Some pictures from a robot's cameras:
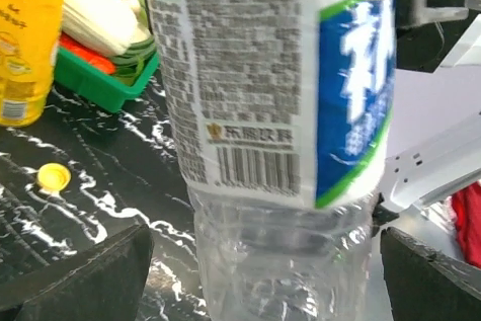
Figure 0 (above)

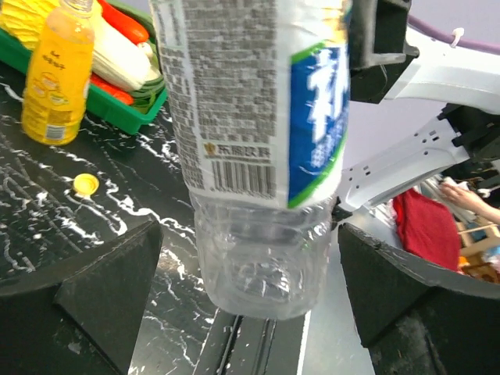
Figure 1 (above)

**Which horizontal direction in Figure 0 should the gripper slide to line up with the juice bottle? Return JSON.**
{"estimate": "left"}

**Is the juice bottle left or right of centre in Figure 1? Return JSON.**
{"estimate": "left"}

